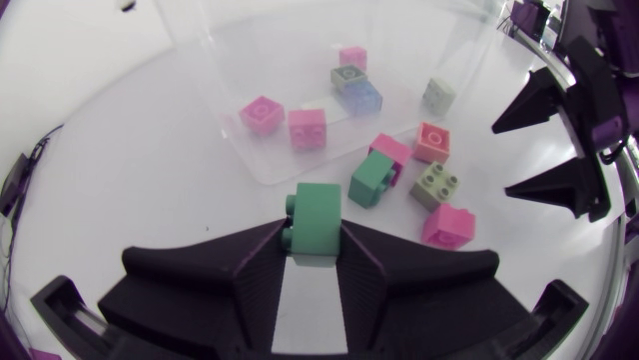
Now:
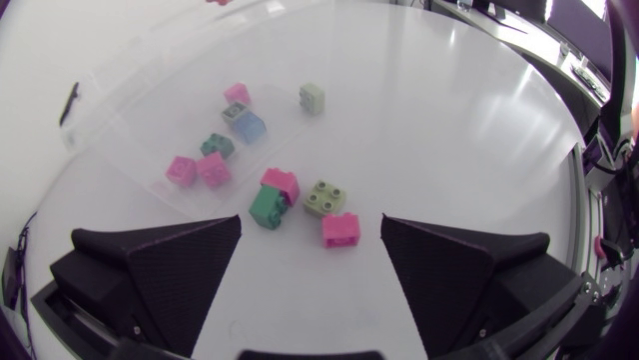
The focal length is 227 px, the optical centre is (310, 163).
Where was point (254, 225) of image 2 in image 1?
[346, 197]
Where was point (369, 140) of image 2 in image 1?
[473, 140]
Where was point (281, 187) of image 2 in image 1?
[395, 158]
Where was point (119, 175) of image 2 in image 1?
[172, 103]
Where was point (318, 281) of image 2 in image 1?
hidden
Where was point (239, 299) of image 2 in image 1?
[301, 286]
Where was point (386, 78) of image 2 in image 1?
[485, 87]
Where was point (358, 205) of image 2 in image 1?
[461, 205]
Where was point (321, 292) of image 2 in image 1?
hidden
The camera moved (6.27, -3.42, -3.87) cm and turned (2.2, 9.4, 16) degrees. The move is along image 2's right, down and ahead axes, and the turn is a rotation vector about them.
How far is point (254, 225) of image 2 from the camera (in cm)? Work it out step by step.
In image 1: (346, 197)
Lens distortion: small
Without the rotation = (346, 197) rotated by (-2.2, -9.4, -16) degrees = (318, 199)
Shift in x = 318 - 254 = 64 px
Pixels from centre = 318 - 310 = 8 px
Depth = (focal length * move right - pixels from centre * move ahead) / shift = (227 * 6.27 - 8 * (-3.87)) / 64 = (1423.29 - (-30.96)) / 64 = 1454.25 / 64 = 22.7 cm
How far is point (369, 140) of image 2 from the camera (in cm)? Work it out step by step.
In image 1: (473, 140)
Lens distortion: too large to triangulate
Estimated depth ≈ 27.7 cm
